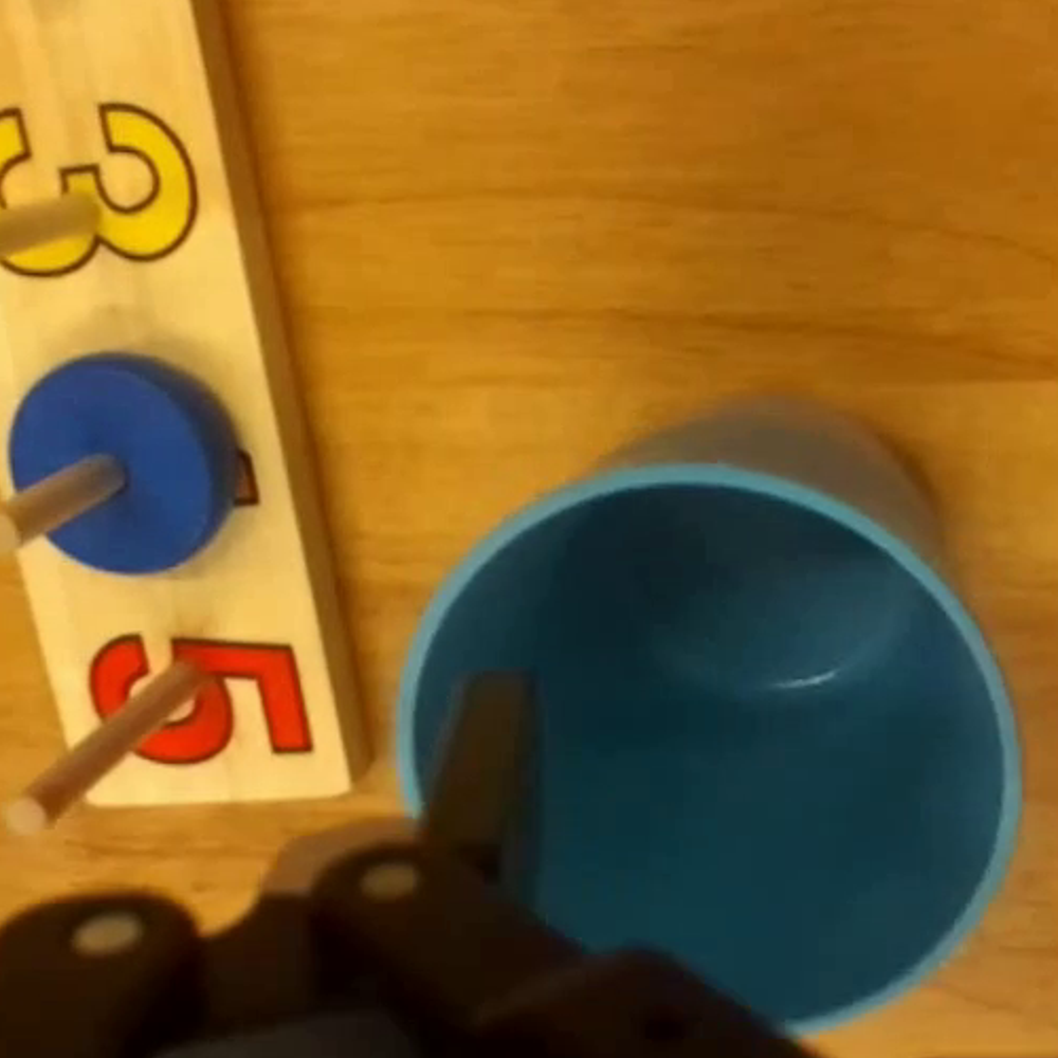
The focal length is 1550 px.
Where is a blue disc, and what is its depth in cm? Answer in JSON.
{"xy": [144, 464], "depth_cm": 25.8}
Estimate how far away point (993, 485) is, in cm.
26.0
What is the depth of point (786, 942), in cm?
21.6
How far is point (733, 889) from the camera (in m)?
0.231
